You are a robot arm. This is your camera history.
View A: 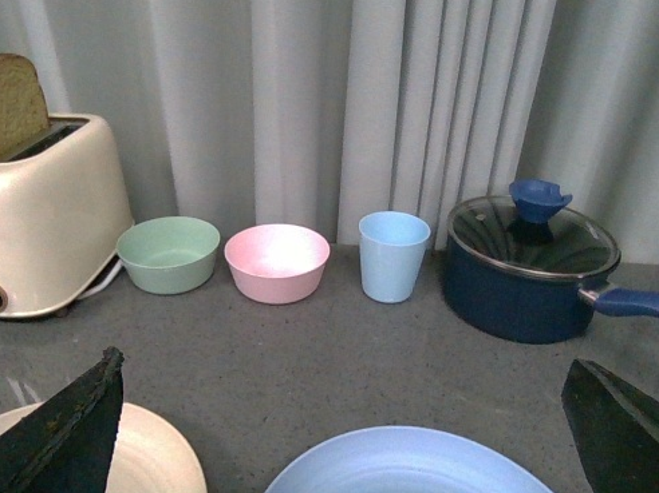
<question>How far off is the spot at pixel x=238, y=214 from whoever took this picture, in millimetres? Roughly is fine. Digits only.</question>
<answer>707</answer>
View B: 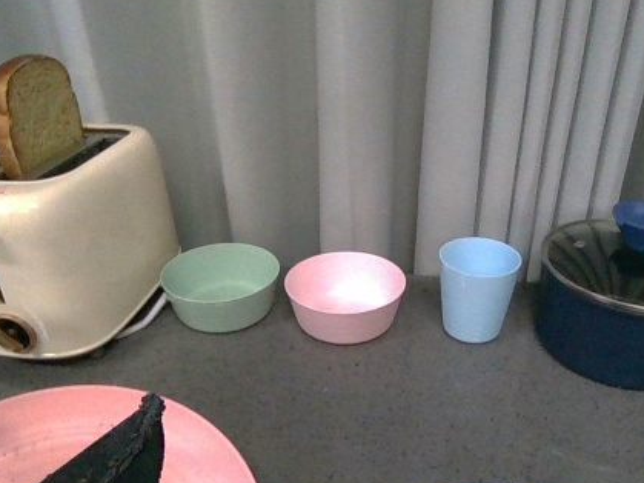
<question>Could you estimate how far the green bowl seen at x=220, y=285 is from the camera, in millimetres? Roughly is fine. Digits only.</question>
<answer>657</answer>
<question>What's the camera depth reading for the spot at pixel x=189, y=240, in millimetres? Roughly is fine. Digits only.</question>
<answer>748</answer>
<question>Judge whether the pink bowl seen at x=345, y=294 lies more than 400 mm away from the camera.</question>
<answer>Yes</answer>
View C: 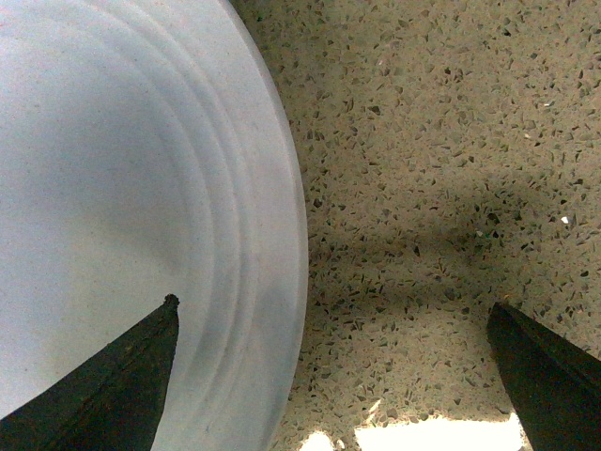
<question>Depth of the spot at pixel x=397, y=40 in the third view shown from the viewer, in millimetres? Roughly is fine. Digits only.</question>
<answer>115</answer>
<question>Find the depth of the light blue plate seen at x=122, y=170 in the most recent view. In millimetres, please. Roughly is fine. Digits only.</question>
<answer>113</answer>
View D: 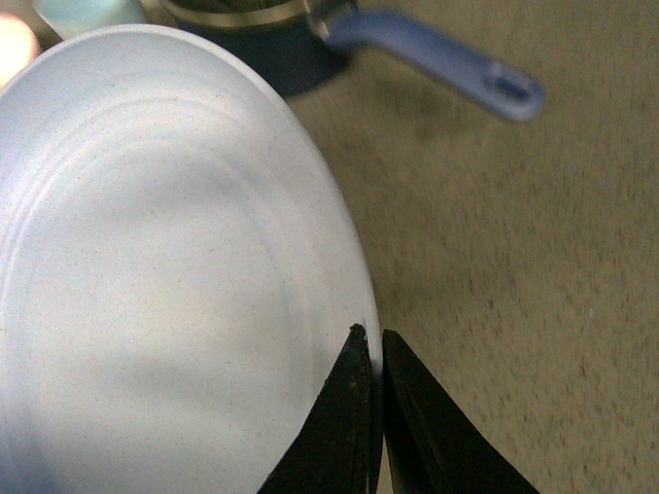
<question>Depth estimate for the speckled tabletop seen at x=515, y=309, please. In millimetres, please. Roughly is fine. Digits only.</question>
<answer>264</answer>
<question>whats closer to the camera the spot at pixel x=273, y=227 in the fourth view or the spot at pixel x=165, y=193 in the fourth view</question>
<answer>spot at pixel x=273, y=227 in the fourth view</answer>
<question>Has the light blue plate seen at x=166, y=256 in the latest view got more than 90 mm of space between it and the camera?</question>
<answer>Yes</answer>
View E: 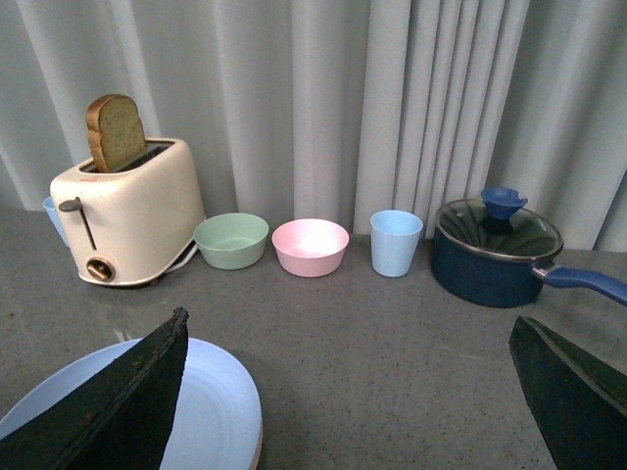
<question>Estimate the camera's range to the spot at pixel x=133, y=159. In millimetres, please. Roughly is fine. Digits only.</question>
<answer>562</answer>
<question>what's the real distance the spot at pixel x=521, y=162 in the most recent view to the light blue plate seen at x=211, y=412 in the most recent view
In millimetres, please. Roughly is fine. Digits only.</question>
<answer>559</answer>
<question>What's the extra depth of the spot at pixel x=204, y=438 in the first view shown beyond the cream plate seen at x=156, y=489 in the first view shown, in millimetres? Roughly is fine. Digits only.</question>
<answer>57</answer>
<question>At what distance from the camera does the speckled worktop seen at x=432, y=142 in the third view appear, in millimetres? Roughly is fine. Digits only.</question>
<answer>113</answer>
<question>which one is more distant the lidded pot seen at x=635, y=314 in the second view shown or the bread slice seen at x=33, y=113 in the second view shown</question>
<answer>bread slice</answer>
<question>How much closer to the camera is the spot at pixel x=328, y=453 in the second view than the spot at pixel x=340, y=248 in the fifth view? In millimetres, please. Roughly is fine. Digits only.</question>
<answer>153</answer>
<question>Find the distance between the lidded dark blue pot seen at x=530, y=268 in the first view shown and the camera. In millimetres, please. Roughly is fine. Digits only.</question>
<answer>498</answer>
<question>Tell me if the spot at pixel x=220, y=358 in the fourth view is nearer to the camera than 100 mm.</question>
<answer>No</answer>
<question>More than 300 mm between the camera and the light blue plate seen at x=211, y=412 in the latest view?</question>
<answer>Yes</answer>
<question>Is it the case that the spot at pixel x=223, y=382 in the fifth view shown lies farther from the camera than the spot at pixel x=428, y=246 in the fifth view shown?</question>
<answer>No</answer>
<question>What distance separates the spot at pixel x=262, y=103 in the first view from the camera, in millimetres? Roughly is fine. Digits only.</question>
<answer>603</answer>
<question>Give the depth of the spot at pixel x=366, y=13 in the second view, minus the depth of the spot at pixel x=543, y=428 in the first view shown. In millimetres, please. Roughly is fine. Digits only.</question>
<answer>117</answer>
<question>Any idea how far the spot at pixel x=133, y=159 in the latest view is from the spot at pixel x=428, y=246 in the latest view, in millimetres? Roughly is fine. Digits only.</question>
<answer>478</answer>
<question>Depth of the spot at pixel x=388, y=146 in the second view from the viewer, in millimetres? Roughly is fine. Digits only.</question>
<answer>629</answer>
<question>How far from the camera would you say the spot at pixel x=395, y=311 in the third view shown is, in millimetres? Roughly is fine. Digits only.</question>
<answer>112</answer>
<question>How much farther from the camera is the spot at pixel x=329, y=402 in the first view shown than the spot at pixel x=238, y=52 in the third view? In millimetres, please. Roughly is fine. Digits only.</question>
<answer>350</answer>
